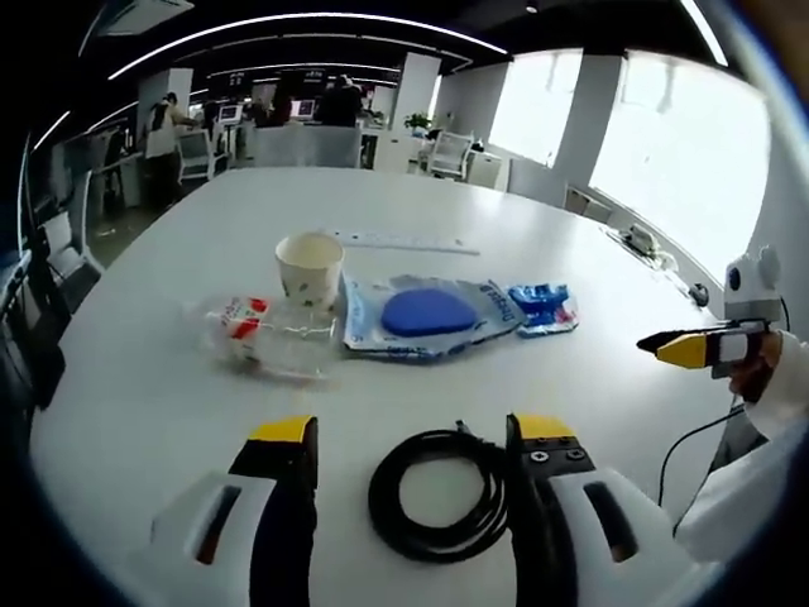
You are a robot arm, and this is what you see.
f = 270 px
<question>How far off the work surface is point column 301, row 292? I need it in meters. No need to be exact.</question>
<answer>0.05 m</answer>
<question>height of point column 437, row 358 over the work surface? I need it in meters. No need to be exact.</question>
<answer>0.00 m</answer>
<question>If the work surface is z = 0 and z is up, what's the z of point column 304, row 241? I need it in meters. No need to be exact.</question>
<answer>0.07 m</answer>
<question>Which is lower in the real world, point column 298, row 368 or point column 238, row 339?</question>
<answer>point column 298, row 368</answer>
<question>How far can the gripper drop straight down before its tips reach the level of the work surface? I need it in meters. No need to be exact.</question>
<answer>0.09 m</answer>
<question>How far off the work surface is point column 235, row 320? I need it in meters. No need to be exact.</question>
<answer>0.05 m</answer>
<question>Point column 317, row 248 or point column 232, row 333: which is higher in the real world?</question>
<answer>point column 317, row 248</answer>
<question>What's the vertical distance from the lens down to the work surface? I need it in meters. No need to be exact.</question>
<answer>0.21 m</answer>
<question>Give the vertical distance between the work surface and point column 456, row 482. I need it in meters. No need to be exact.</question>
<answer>0.00 m</answer>
